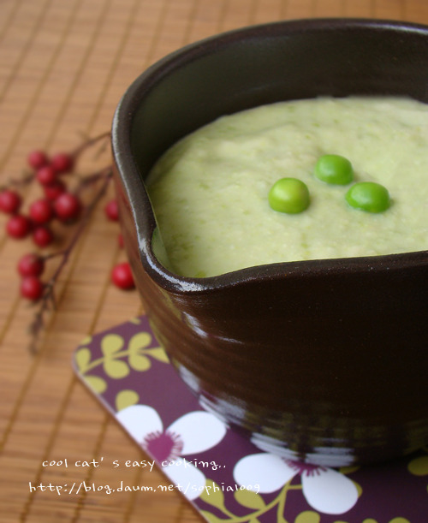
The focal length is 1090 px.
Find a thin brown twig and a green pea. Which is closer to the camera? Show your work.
Thin brown twig: pixel (65, 257), depth ≈ 29.4 cm
Green pea: pixel (368, 197), depth ≈ 21.4 cm
Compare the depths: 21.4 < 29.4
Closer: green pea
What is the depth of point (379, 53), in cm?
24.8
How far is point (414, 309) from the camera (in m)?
0.184
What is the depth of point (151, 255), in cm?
18.9
